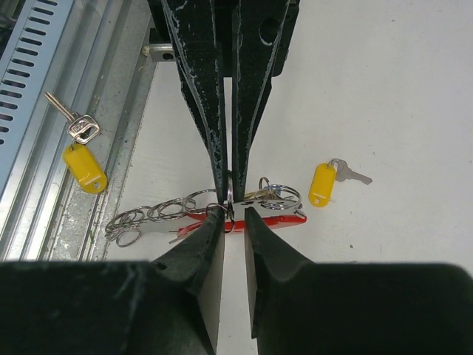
Looking at the yellow-tagged key @ column 81, row 163, how wide is it? Answer in a sentence.
A grasp on the yellow-tagged key @ column 81, row 163 requires a jaw opening of about 2.2cm.
Can you tell me which is farther away, the yellow-tagged key @ column 81, row 163 or the yellow tag @ column 326, row 173? Answer in a sentence.
Given the yellow-tagged key @ column 81, row 163 and the yellow tag @ column 326, row 173, the farther one from the lens is the yellow tag.
teleop here, will the yellow tag @ column 326, row 173 fit between the pads at 4cm open?
Yes
How long would the yellow tag @ column 326, row 173 be if I held it up to a ruler? Answer in a sentence.
The maximum extent of the yellow tag @ column 326, row 173 is roughly 4.6cm.
If you measured the yellow-tagged key @ column 81, row 163 with a tape, what would you get along its longest side? Answer in a sentence.
Physically, the yellow-tagged key @ column 81, row 163 is about 4.8cm in length.
